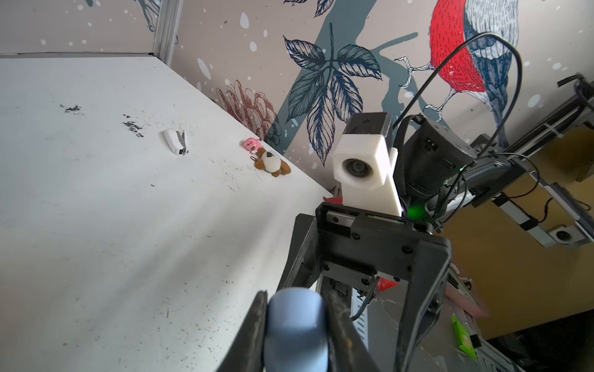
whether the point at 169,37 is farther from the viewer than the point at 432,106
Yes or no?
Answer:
Yes
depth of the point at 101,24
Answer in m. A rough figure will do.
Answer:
Roughly 0.52 m
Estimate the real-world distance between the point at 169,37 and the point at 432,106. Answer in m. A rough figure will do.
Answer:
Roughly 0.81 m
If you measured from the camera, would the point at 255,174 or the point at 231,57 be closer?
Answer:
The point at 255,174
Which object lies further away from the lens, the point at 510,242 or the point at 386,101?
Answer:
The point at 510,242
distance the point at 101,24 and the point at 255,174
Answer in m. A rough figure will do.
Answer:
Roughly 0.51 m
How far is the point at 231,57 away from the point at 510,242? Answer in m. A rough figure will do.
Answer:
Roughly 1.10 m
